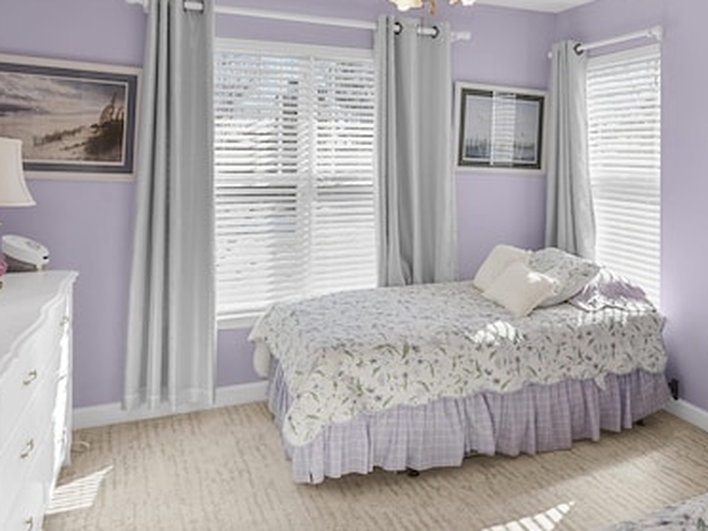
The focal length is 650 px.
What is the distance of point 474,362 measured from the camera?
3.18 metres

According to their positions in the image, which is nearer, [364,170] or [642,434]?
[642,434]

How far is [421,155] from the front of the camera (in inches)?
170

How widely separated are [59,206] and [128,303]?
65 centimetres

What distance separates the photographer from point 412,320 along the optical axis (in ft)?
11.1

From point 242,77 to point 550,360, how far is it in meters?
2.47

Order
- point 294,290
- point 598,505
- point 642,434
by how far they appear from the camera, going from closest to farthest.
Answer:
point 598,505, point 642,434, point 294,290

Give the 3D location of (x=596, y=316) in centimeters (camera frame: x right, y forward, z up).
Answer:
(135, 350, -29)

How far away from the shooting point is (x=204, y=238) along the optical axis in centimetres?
391

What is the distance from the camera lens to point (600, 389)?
3472 millimetres

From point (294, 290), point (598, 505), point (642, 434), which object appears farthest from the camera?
point (294, 290)

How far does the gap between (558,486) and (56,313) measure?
235cm

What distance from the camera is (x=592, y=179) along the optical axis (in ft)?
14.5

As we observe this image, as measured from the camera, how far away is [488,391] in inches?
127

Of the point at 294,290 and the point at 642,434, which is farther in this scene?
the point at 294,290

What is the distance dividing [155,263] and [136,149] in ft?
2.17

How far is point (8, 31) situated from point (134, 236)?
1.25 meters

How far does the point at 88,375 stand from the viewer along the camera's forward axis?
3.91 meters

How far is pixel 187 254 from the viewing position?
3904mm

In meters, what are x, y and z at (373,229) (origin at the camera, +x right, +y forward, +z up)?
(0.14, 4.37, 0.25)

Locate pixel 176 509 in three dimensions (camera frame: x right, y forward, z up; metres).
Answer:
(-0.77, 2.93, -1.06)

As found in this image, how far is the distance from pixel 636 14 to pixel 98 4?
3202 millimetres

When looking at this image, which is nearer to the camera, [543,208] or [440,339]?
[440,339]
